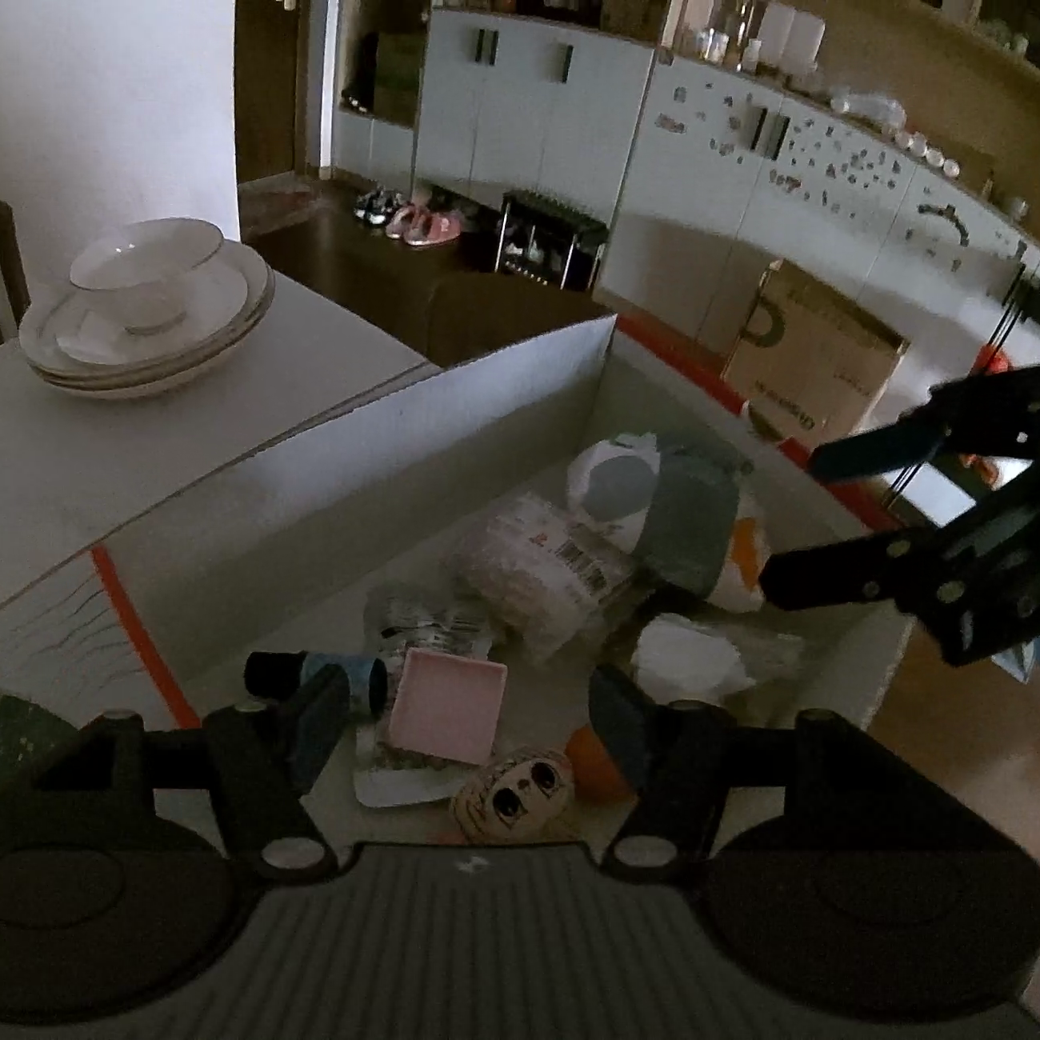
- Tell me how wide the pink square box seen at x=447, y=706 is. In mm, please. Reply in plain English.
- About 43 mm.
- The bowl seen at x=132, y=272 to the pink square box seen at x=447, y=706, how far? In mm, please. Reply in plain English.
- Best guess: 347 mm.
